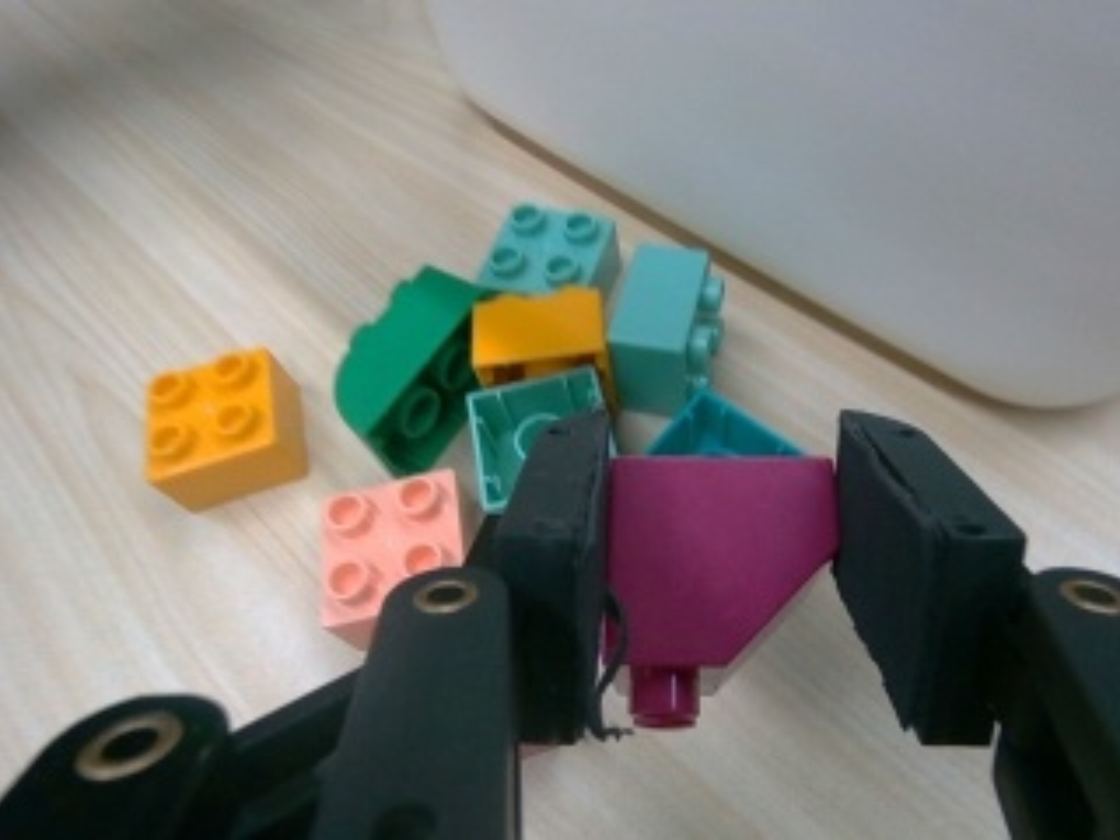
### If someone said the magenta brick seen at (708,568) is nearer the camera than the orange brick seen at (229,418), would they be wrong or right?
right

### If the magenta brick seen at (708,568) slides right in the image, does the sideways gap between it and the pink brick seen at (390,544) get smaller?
no

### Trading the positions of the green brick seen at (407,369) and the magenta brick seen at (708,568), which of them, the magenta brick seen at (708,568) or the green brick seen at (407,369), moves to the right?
the green brick

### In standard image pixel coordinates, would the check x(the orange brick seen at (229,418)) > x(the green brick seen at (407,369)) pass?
no

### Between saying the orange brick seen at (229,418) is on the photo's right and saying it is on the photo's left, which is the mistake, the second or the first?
the first

